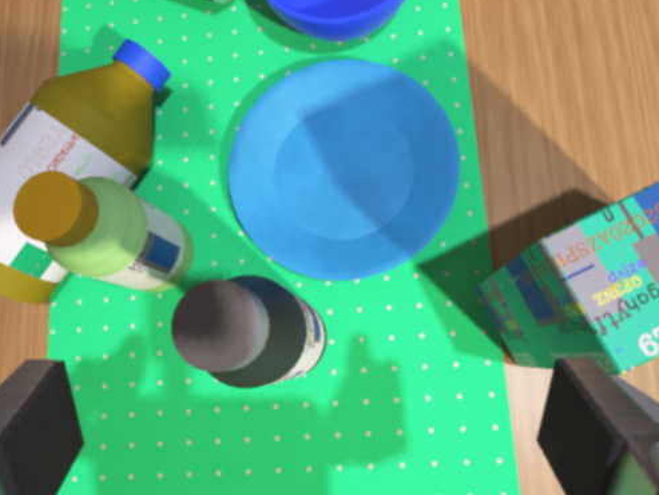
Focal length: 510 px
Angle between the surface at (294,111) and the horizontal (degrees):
21
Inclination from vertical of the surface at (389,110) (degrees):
70
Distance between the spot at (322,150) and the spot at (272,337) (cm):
15.6
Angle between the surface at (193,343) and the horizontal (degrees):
0
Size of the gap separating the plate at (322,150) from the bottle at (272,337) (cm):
1.3
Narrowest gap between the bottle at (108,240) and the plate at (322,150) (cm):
3.3
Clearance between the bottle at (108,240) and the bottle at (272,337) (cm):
5.0
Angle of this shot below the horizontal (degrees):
77
